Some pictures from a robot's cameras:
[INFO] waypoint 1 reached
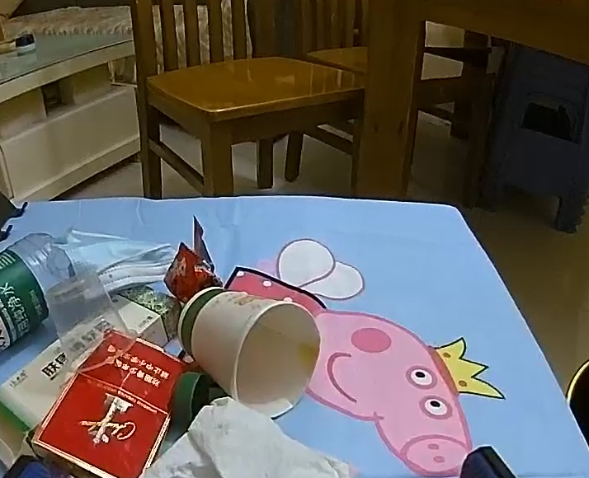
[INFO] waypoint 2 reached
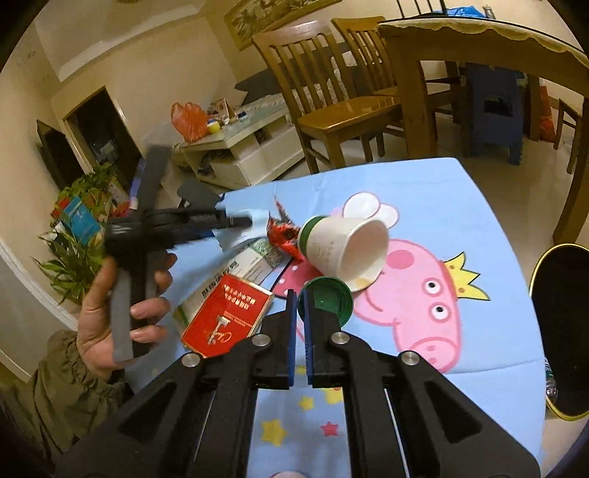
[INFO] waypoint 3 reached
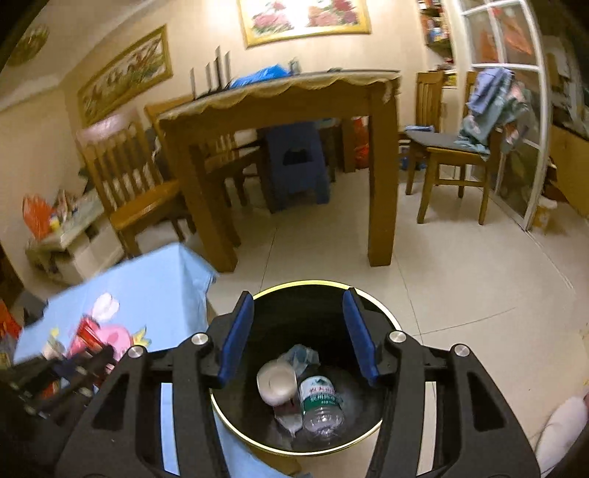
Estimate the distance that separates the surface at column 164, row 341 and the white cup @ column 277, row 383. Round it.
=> 20 cm
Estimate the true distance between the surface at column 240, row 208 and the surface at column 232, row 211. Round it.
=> 7 cm
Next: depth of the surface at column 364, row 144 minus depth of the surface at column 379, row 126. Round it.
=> 133 cm
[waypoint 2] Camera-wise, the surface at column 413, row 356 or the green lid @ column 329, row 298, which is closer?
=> the surface at column 413, row 356
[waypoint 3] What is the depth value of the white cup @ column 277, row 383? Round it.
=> 32 cm
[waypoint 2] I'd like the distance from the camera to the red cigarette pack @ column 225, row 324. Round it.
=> 21 cm
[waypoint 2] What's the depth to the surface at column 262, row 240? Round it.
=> 29 cm
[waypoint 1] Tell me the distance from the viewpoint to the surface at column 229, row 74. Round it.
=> 114 cm
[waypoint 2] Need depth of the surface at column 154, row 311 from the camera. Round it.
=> 18 cm
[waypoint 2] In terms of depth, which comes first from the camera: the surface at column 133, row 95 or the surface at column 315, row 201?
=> the surface at column 315, row 201
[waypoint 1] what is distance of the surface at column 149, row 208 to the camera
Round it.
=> 52 cm
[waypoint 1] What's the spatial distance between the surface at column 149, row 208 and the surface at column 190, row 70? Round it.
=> 80 cm
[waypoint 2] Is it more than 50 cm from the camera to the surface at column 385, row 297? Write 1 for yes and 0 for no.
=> 0
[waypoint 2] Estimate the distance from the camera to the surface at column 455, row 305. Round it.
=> 16 cm
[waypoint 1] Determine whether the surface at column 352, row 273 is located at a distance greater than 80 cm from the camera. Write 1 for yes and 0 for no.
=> 0
